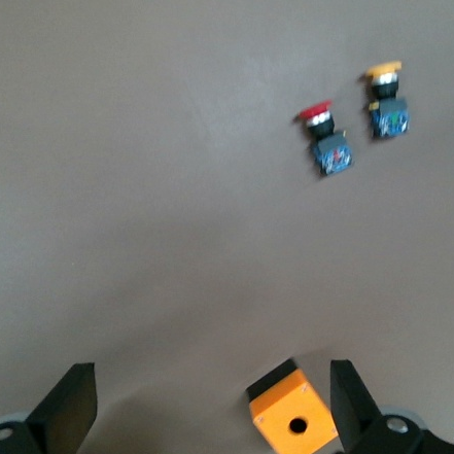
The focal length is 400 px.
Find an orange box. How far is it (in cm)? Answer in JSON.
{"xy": [290, 413], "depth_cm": 43.9}
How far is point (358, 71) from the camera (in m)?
0.459
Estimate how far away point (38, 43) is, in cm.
41.6
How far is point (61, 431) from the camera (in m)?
0.121
